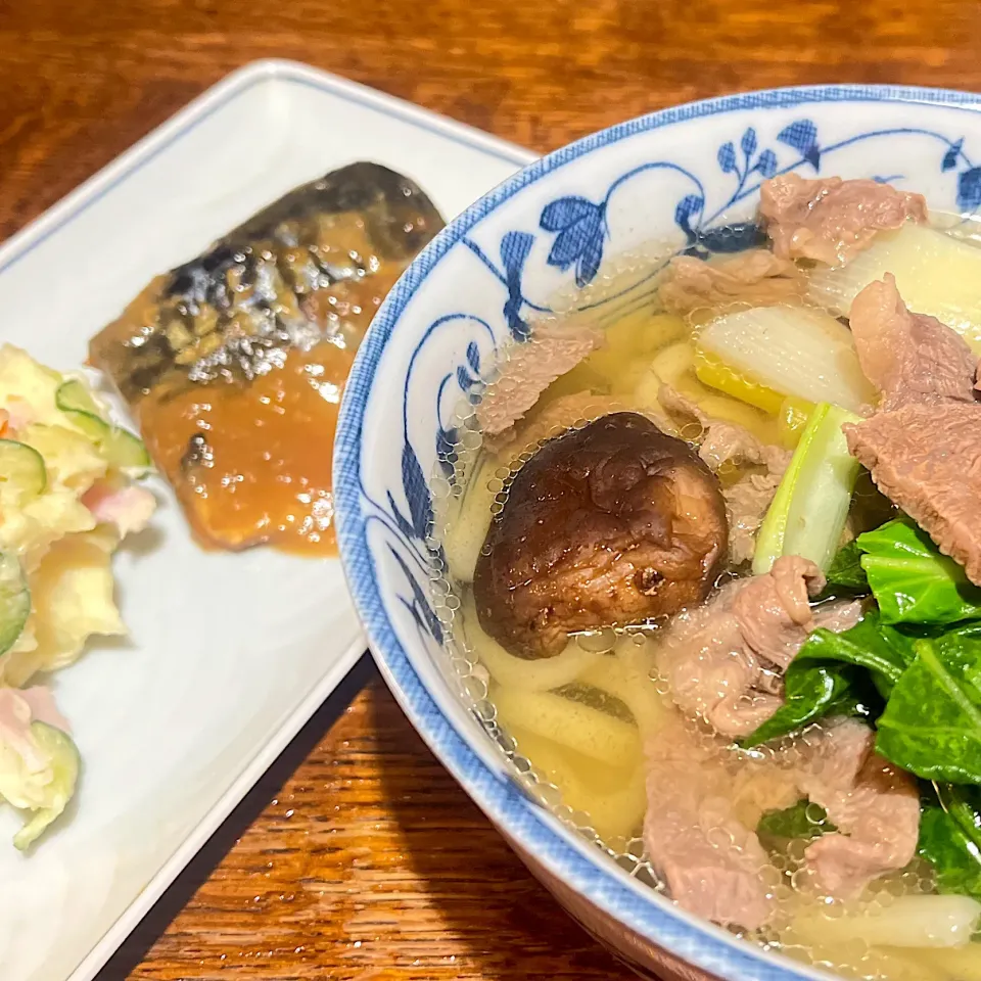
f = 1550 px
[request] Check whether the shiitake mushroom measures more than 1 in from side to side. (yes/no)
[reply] yes
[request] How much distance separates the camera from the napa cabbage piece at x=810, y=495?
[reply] roughly 10.4 in
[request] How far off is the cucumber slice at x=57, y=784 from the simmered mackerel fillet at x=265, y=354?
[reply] roughly 4.4 in
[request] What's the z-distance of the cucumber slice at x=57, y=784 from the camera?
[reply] roughly 12.0 in
